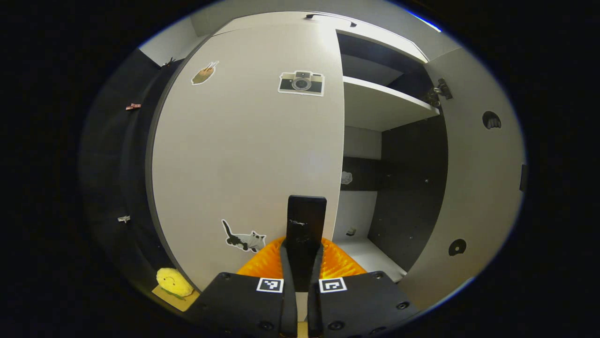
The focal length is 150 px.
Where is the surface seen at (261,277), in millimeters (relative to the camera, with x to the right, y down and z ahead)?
(-23, 76, 69)

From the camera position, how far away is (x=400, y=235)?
12.22 inches

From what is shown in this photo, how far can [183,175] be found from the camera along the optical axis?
0.481 ft

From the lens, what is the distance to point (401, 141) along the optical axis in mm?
347

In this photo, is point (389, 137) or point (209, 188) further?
point (389, 137)

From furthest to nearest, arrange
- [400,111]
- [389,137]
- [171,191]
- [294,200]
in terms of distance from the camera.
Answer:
[389,137]
[400,111]
[171,191]
[294,200]

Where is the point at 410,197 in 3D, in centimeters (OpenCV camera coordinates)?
(28.5, 7.7, 29.9)

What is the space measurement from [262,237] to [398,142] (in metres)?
0.43

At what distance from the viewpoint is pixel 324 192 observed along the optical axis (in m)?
0.15

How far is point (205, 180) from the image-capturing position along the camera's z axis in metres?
0.15

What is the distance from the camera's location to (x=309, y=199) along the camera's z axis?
117 mm

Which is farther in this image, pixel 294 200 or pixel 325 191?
pixel 325 191

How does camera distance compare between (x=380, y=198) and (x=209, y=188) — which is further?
(x=380, y=198)

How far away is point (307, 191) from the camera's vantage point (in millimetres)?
153

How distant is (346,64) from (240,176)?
16.62 inches

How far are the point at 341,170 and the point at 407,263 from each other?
0.37 metres

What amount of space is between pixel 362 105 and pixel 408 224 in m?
0.35

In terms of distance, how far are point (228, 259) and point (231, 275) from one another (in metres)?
0.13

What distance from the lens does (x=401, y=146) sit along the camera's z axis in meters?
0.35

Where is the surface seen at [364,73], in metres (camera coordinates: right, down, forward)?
(0.198, -0.333, 0.330)

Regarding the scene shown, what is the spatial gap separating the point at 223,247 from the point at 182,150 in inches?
5.88

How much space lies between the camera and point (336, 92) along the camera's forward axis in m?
0.15

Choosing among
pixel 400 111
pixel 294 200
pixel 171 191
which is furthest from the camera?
pixel 400 111
